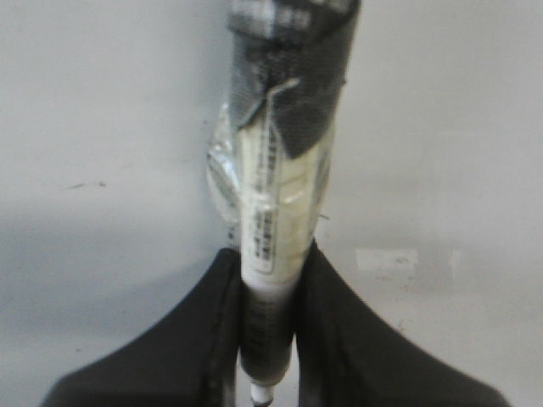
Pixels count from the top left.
farther from lens, the spot at pixel (x=503, y=38) or the spot at pixel (x=131, y=271) - The spot at pixel (x=131, y=271)
the spot at pixel (x=27, y=305) z distance from camera - 12.6 cm
camera depth of the spot at pixel (x=277, y=342) - 11.3 cm
the spot at pixel (x=310, y=199) distance from lens - 9.8 cm
